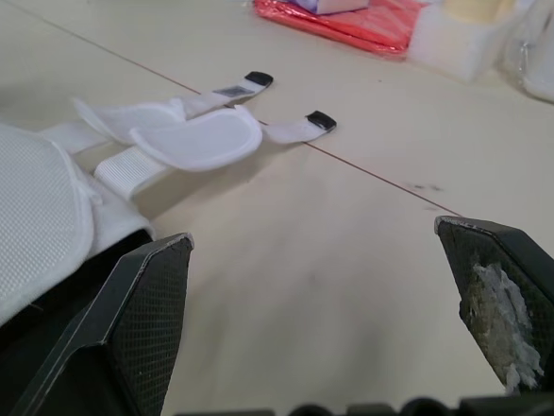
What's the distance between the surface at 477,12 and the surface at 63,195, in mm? 404
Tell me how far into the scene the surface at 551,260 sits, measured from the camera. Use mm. 65
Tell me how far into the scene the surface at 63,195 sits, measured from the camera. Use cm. 16.3
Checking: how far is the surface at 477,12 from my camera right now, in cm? 36.3
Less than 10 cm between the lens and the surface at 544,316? yes
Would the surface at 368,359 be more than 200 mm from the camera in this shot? no
